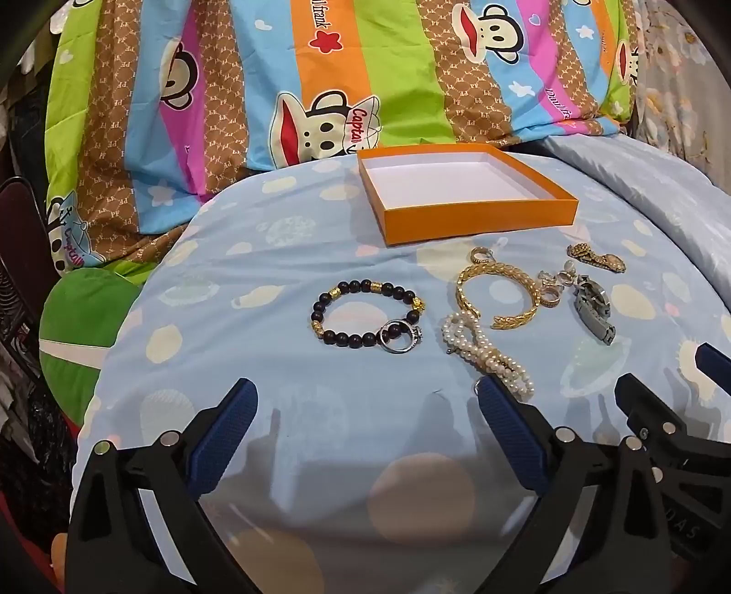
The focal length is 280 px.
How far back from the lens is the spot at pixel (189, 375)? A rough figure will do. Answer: approximately 6 in
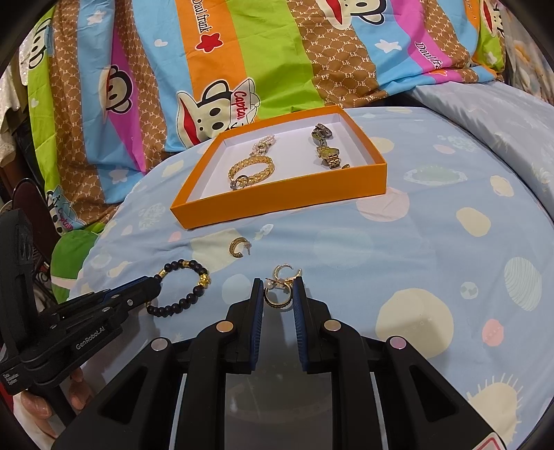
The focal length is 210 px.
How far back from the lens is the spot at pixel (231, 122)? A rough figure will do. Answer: approximately 17 in
